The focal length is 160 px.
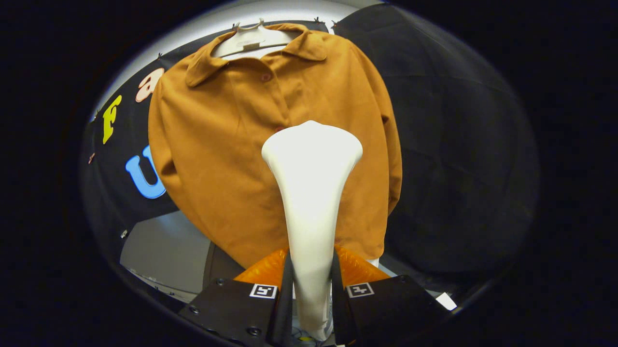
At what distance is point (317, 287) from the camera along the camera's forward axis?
0.323ft

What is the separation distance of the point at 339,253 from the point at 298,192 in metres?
0.07

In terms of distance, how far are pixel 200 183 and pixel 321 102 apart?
22.5cm

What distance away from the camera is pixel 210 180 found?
0.651 feet

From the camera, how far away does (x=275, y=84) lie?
0.17 m

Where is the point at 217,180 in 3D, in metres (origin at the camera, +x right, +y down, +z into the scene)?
(-0.139, 0.001, 0.202)

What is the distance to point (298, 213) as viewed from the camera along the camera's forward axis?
0.11 metres

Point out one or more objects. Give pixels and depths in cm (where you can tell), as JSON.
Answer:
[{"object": "hanger", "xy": [251, 41]}, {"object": "steamer", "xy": [311, 193], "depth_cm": 11.2}, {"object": "shirt", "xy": [227, 159], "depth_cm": 19.7}]

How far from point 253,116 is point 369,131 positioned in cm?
17.9

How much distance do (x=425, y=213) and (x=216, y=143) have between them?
2.634 ft

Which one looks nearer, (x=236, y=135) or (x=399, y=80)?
(x=236, y=135)

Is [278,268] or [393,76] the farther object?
[393,76]

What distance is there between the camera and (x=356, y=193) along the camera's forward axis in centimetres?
26.7

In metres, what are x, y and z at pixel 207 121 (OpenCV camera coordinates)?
(-0.146, -0.094, 0.169)

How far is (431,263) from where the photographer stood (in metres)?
0.55

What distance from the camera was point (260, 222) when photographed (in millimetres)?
238

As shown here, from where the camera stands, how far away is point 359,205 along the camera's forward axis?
0.28 meters

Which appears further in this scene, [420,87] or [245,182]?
[420,87]
